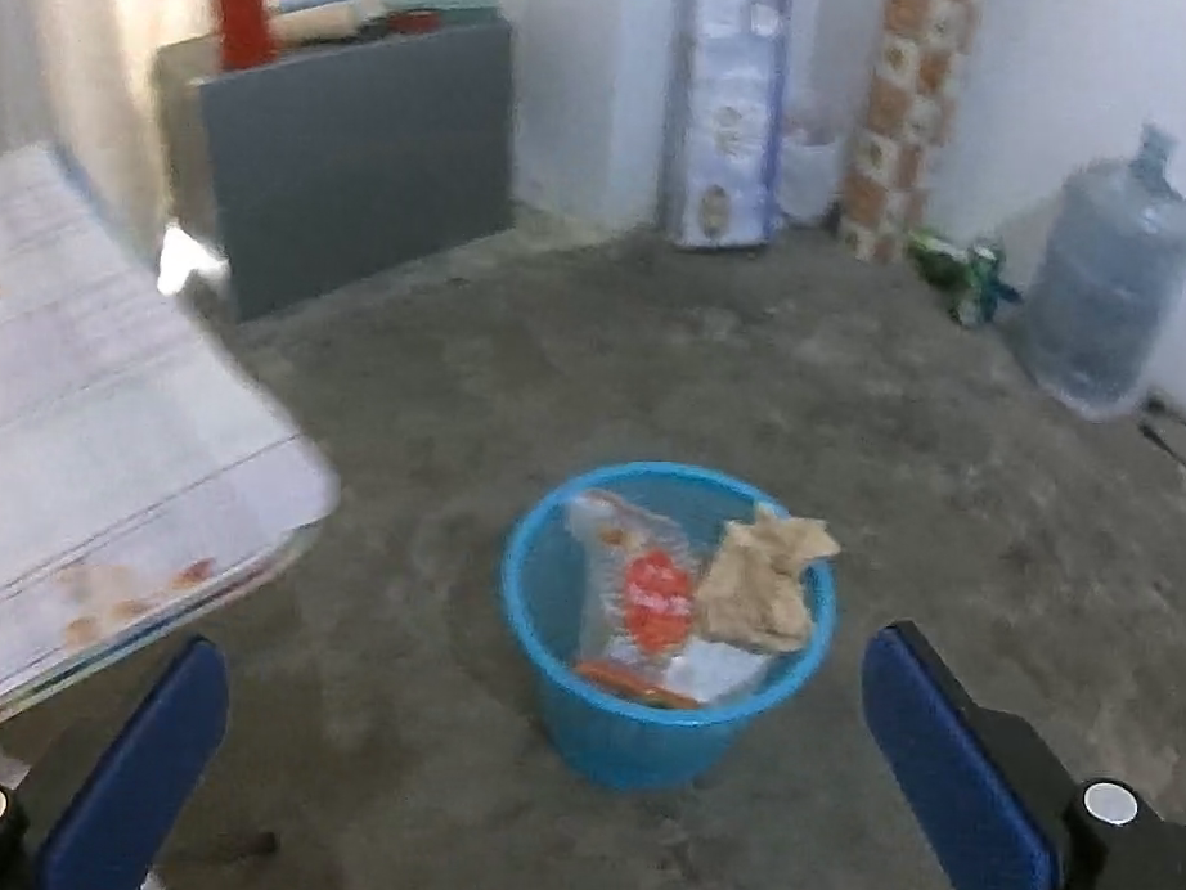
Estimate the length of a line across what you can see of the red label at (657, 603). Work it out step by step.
Real size ≈ 7.4 cm
Opposite edges: (657, 549), (657, 656)
Size in pixels = 656 - 549 = 107 px
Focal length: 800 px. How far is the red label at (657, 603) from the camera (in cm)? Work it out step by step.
Depth = focal length · real size / size in pixels = 800 · 7.4 / 107 = 55.3 cm
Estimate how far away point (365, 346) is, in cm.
111.1
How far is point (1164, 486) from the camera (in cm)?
95.6
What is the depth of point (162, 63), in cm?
102.7
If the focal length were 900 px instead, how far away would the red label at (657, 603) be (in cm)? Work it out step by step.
Depth = focal length · real size / size in pixels = 900 · 7.4 / 107 = 62.2 cm
